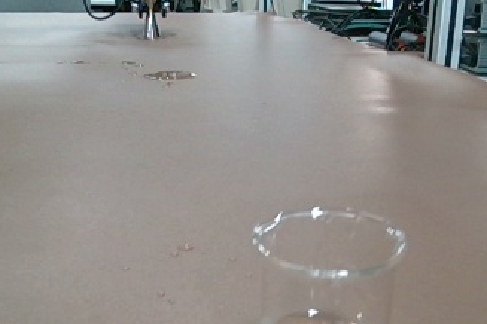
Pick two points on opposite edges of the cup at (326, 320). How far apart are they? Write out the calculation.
True span ≈ 4.8 cm
Opposite edges: (261, 320), (387, 320)
Span in the image = 387 − 261 = 126 px
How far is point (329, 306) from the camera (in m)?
0.190
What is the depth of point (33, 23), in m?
1.456
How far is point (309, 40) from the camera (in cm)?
123.6
